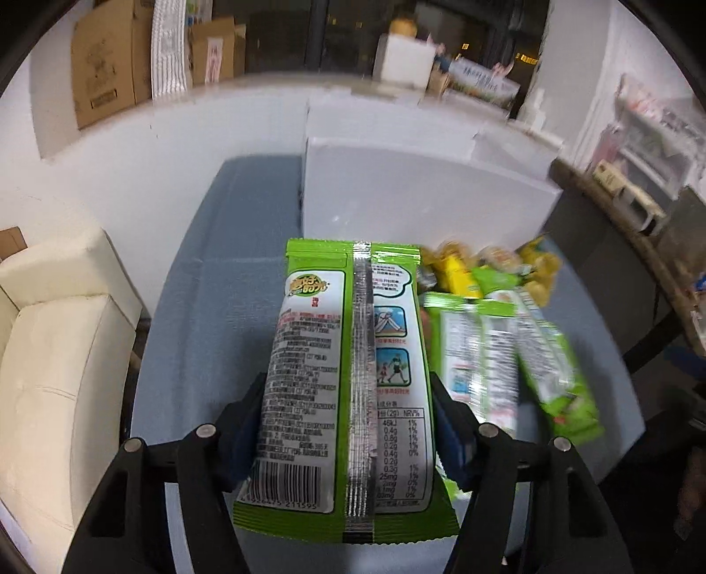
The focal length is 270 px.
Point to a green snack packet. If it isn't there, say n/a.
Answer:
<349, 375>
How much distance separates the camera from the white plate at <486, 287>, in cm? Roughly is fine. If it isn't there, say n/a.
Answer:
n/a
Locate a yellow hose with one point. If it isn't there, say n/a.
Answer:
n/a
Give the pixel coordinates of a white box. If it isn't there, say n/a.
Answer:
<419, 194>
